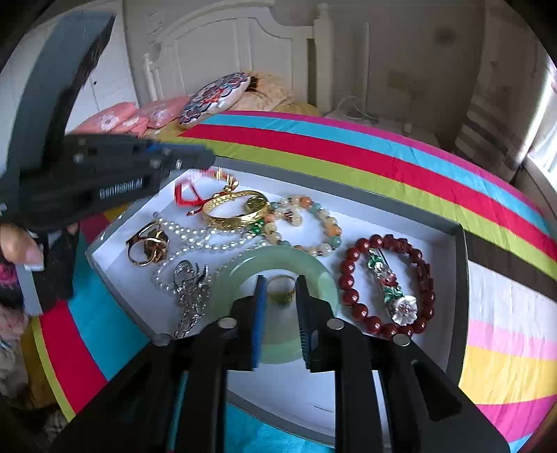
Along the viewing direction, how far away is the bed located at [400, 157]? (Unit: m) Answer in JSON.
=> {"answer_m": 0.265}
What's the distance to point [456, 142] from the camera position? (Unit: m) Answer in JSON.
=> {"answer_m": 0.529}
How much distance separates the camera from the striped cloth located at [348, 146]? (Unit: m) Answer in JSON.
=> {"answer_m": 0.285}
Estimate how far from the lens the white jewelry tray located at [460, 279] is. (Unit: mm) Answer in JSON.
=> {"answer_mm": 114}
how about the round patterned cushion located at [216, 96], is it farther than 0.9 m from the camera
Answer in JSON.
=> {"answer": false}
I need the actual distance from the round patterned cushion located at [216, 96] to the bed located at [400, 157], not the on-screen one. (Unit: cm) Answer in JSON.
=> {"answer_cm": 71.6}
